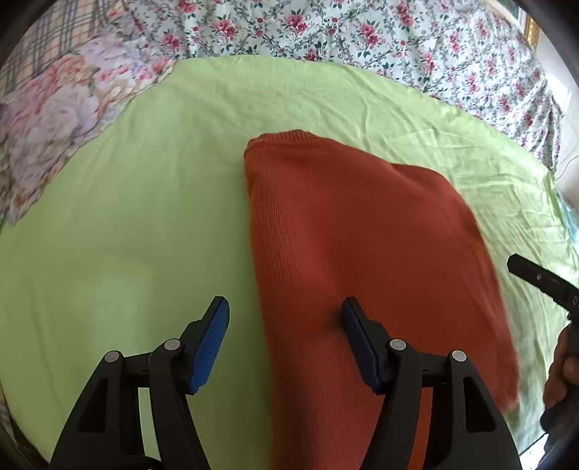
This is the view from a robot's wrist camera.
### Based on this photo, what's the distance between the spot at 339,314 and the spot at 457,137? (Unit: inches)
The spot at 339,314 and the spot at 457,137 are 18.1 in apart.

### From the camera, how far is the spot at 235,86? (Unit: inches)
The distance between the camera and the spot at 235,86 comes out to 11.9 in.

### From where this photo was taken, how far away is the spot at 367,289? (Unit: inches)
The spot at 367,289 sits 5.5 in from the camera.

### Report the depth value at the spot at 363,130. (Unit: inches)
The spot at 363,130 is at a depth of 11.4 in.

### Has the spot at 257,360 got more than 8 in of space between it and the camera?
no

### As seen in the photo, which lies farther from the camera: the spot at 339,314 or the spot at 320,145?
Of the spot at 339,314 and the spot at 320,145, the camera is farther from the spot at 320,145.

